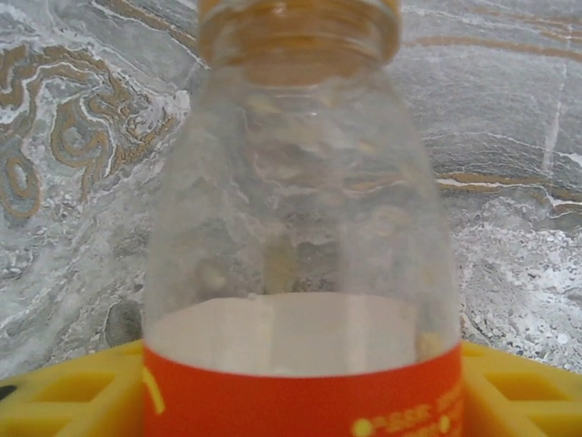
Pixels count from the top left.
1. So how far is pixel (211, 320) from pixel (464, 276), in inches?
3.1in
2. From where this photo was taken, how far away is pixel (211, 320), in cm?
6.3cm
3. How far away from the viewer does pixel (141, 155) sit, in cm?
9.8cm
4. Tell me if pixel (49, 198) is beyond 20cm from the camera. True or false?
False
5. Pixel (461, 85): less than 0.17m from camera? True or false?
True
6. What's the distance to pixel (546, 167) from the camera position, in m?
0.111m
